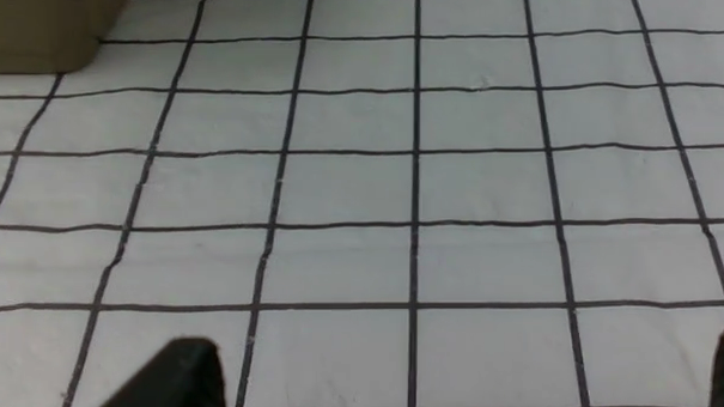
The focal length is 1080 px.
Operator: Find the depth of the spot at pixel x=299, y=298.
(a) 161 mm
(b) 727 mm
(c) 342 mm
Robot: c
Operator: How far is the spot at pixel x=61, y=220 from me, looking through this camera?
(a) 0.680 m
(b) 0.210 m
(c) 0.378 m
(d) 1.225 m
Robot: c
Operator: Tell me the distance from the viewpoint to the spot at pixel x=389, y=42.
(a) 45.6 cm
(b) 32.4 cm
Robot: a
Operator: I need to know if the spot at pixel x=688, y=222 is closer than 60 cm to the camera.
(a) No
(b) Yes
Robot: b
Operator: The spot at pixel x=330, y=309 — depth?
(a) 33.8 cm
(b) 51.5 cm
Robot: a
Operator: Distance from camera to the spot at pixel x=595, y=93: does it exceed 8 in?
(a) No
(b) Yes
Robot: b
